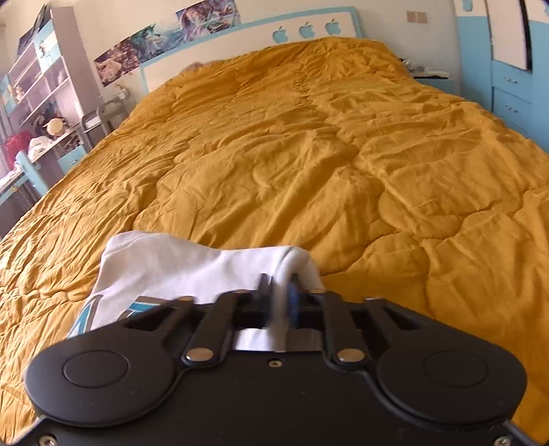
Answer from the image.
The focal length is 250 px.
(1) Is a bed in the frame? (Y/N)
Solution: Y
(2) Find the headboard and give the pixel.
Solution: (x=308, y=27)
